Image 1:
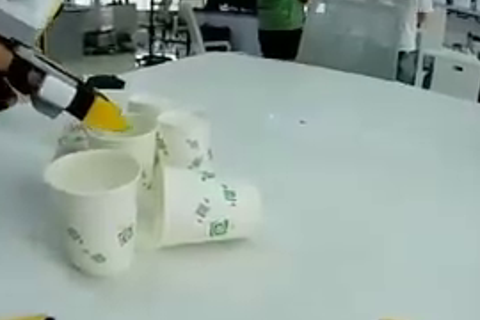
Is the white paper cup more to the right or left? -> left
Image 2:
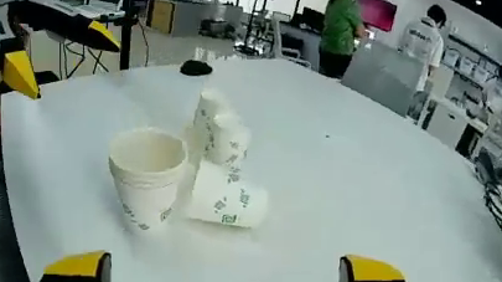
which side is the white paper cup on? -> left
